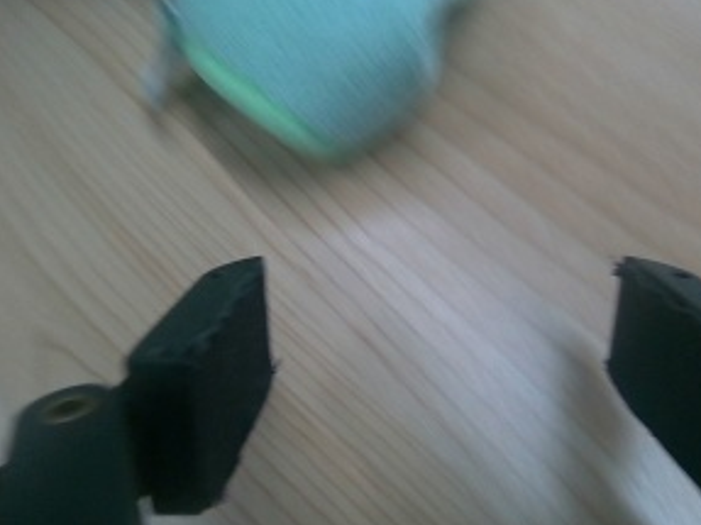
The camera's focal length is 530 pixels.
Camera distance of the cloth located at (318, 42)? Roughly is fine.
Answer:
12 cm
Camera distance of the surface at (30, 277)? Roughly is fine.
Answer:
14 cm
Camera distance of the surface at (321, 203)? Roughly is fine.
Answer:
14 cm
